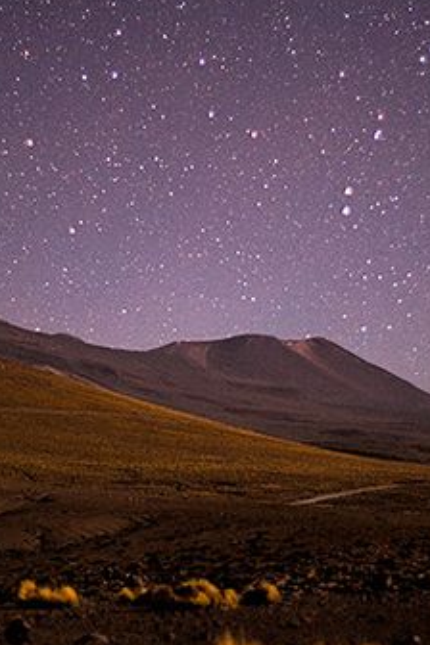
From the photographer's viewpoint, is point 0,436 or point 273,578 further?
point 0,436

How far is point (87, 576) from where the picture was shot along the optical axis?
1431 cm

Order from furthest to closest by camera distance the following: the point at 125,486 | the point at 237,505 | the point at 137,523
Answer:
the point at 125,486 > the point at 237,505 > the point at 137,523

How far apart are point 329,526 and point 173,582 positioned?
8.35m

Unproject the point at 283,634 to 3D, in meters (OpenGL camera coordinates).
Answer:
(0.74, -3.41, -7.87)

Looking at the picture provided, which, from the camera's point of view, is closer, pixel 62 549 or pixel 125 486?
pixel 62 549

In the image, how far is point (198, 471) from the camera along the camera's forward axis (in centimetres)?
4257

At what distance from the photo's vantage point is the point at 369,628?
7996 millimetres

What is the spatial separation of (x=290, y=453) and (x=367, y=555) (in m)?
46.2

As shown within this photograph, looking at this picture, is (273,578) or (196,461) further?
(196,461)

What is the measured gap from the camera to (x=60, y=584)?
42.9 feet

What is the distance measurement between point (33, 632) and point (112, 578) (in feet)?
21.6

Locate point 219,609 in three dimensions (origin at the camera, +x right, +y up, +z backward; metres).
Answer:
(0.06, -3.65, -9.15)

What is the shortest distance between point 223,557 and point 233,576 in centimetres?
246

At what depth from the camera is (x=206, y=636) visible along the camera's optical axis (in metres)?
7.65

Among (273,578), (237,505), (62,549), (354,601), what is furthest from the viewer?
(237,505)

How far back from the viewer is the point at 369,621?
8.35 meters

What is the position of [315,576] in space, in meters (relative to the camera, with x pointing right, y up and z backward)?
(1.81, -4.62, -13.08)

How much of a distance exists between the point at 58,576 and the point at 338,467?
42.0 meters

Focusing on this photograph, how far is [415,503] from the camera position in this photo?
98.9ft

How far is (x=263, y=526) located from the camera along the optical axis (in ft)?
67.6

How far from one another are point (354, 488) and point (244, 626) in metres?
32.3

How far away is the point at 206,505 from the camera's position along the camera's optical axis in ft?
82.7
